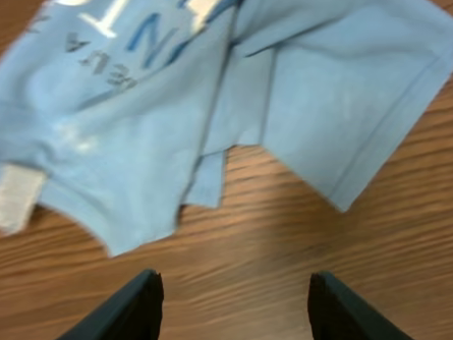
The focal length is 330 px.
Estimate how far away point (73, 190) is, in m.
0.259
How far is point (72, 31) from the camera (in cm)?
23.0
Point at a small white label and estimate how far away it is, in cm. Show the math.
Pixel: (5, 217)
Endpoints: (0, 229), (26, 168)
Size in the image = sqrt((26 - 0)^2 + (229 - 168)^2) = 66 px
Real size: about 5.1 cm
Depth = focal length * real size / size in the image = 330 * 5.1 / 66 = 25.5 cm
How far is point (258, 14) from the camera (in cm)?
23.2
